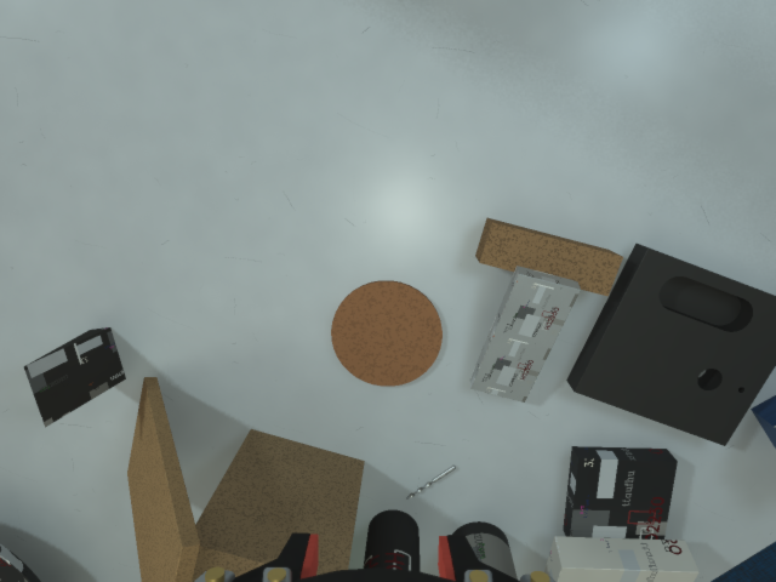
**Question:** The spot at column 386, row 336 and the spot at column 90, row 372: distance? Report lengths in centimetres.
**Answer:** 24 centimetres

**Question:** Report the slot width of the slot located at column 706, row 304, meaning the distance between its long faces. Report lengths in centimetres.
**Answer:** 3 centimetres

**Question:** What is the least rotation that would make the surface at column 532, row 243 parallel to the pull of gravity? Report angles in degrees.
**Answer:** 90 deg

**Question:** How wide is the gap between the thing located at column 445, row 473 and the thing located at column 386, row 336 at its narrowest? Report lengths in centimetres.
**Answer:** 9 centimetres

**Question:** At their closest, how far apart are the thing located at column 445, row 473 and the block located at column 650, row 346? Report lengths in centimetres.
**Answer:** 12 centimetres

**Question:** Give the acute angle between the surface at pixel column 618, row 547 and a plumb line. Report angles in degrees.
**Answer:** 18 deg

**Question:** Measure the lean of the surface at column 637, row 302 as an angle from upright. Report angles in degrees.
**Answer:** 90 deg

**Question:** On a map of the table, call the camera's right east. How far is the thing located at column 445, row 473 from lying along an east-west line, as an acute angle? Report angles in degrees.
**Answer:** 39 deg

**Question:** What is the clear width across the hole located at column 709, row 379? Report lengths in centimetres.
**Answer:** 2 centimetres

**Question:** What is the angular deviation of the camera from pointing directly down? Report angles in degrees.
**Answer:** 16 deg

